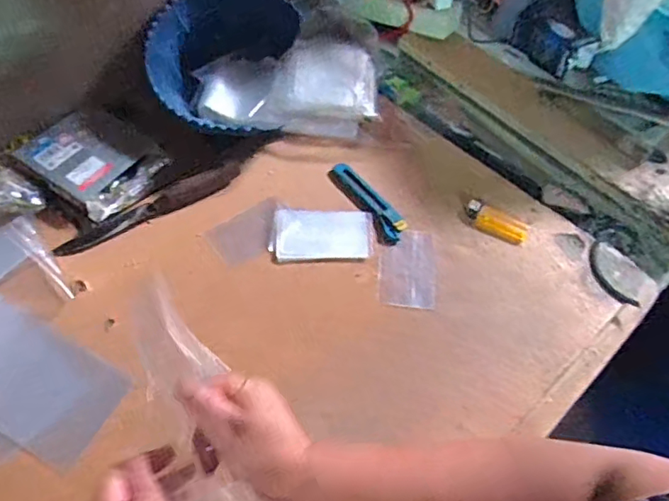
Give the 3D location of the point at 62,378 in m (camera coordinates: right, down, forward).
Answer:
(-0.295, 0.139, 0.561)

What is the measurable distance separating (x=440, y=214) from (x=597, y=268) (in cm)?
19.8

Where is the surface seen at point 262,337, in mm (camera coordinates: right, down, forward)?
(-85, 102, 620)

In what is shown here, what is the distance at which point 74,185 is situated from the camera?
2.201 feet

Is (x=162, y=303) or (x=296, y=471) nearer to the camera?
(x=296, y=471)

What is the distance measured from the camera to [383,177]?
0.752m

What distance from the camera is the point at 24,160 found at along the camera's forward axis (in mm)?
683

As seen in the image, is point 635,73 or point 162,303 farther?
point 635,73

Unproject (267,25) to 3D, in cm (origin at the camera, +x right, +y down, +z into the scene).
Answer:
(-10.0, -32.8, 79.2)

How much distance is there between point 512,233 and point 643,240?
6.83 inches

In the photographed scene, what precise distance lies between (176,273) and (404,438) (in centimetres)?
32.7

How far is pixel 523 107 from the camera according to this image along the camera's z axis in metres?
0.781

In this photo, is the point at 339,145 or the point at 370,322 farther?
the point at 339,145

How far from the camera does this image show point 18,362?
1.846 ft

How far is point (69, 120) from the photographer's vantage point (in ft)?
2.414

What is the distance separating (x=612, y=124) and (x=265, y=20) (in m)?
0.512

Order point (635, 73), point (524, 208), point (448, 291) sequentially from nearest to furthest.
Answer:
1. point (448, 291)
2. point (524, 208)
3. point (635, 73)

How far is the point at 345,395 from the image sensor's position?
0.585 meters

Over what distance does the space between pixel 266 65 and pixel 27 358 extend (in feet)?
1.705

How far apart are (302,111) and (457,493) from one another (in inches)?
22.33

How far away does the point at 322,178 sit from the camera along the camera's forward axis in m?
0.740

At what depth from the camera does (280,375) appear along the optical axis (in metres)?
0.599

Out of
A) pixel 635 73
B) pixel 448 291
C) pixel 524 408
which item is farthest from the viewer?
pixel 635 73
